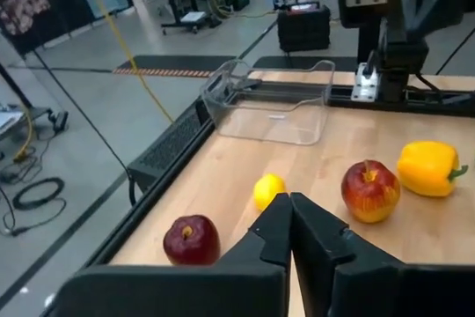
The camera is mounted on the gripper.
Prompt: How much approach distance remains between the fingertips and the lemon at (270, 185) (cm)? Format: JSON
Response: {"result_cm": 30.1}

Prompt: How much approach distance remains between the fingertips and the apple at (192, 240) (cm)? Format: JSON
Response: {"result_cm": 19.0}

Prompt: how do i move the hand so it points straight at the apple at (192, 240), left/right and up/down
Report lengths in cm. Format: JSON Count right and up as positive.
Response: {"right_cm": -9.4, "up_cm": -14.9}

